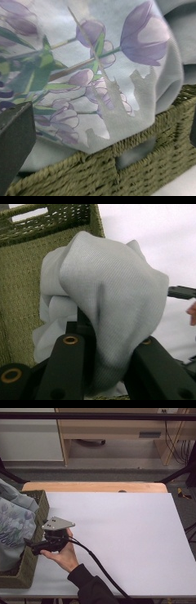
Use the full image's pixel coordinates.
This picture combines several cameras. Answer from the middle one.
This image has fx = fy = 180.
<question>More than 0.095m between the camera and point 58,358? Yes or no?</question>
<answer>No</answer>
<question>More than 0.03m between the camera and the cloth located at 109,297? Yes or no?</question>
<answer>Yes</answer>
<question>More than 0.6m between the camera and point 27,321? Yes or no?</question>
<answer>No</answer>
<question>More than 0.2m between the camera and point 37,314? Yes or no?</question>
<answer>Yes</answer>
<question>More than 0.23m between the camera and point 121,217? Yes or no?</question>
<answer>Yes</answer>
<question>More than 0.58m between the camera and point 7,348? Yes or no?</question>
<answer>No</answer>
